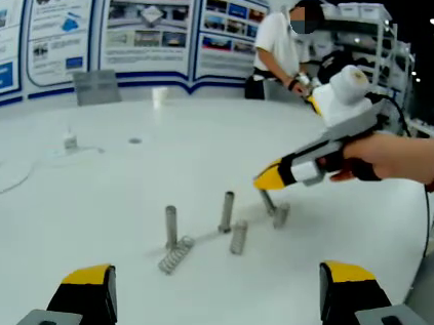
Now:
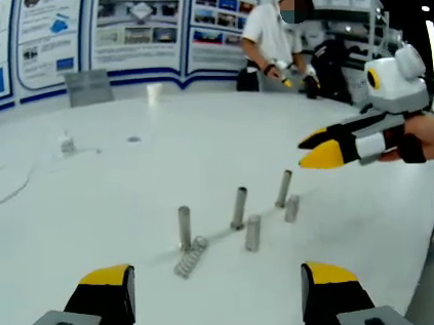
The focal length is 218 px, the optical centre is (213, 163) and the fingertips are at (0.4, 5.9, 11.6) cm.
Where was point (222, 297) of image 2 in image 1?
[203, 296]
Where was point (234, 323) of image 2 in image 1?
[213, 321]
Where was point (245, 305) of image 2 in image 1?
[226, 304]
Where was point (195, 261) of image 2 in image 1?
[179, 259]
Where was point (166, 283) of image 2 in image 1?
[151, 279]
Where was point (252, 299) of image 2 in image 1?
[233, 300]
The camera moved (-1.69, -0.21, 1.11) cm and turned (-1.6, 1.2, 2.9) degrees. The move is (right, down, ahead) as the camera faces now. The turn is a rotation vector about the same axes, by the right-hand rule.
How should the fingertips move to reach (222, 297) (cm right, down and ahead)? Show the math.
Same point in image 1: (203, 296)
Lens distortion: too large to triangulate
Depth by eye: about 17.8 cm
Right of the camera: about 0.8 cm
Down from the camera: about 12.7 cm
Offset = (right, down, depth) - fingertips = (0.8, 12.7, 17.8) - (0.4, 5.9, 11.6) = (0.4, 6.8, 6.2) cm
Would closing now pinch that exact spot? no
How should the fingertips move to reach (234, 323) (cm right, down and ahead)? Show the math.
Same point in image 1: (213, 321)
Lens distortion: too large to triangulate
Depth by eye: about 15.3 cm
Right of the camera: about 1.8 cm
Down from the camera: about 14.0 cm
Offset = (right, down, depth) - fingertips = (1.8, 14.0, 15.3) - (0.4, 5.9, 11.6) = (1.4, 8.1, 3.7) cm
Would closing now pinch that exact spot? no
